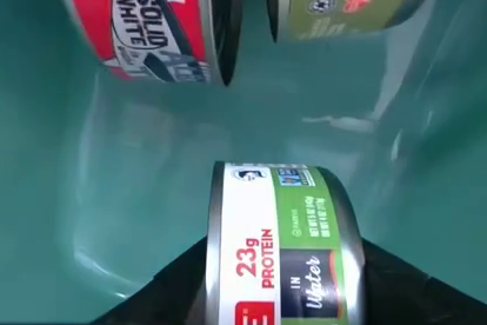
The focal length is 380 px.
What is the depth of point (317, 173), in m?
0.10
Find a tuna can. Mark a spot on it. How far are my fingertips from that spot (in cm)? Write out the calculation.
Where the fingertips would meet: at (282, 243), depth ≈ 11.0 cm
Tuna can: at (278, 270), depth ≈ 7.3 cm
Forward = object depth − fingertip depth = 7.3 − 11.0 = -3.7 cm
Right of the fingertips ≈ -0.4 cm
Down from the fingertips ≈ -0.1 cm
Straight-line distance = √(forward² + right² + down²) = √((-3.7)² + (-0.4)² + (-0.1)²) = 3.7 cm
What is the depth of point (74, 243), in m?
0.21
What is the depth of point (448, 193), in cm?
14.9
